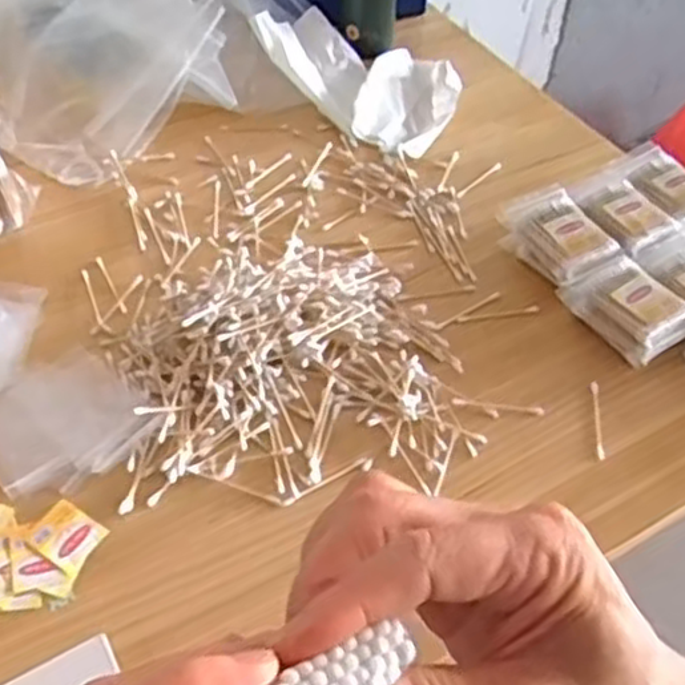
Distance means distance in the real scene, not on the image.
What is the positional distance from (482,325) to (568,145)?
0.268 metres

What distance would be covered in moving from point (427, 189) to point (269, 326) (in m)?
0.257

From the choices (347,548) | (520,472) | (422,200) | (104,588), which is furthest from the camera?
(422,200)

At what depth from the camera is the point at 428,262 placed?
82.3 cm

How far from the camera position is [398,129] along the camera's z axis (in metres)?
0.940

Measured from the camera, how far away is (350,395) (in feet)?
2.359

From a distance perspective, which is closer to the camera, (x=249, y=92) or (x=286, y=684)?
(x=286, y=684)

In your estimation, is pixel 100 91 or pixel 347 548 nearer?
pixel 347 548

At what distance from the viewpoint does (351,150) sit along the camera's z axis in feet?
2.995

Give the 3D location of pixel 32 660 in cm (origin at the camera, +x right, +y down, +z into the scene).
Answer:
(-20.4, 20.8, 59.3)

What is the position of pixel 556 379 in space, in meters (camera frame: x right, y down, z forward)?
(0.177, 0.030, 0.745)

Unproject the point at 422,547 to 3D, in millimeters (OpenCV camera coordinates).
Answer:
(21, 53, 237)

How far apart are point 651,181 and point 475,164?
0.585ft

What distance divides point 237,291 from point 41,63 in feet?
1.381

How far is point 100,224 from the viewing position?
2.768 feet

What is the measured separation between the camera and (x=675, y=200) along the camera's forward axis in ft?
2.633

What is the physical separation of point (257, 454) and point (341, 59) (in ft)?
1.673

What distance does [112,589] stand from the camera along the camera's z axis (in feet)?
2.052

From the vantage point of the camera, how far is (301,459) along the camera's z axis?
68.5 centimetres

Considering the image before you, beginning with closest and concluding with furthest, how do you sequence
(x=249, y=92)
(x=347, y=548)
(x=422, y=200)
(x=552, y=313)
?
(x=347, y=548)
(x=552, y=313)
(x=422, y=200)
(x=249, y=92)

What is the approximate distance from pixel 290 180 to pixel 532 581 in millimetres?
695

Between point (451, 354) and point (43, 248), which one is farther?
point (43, 248)

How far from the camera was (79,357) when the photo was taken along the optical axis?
0.739 m
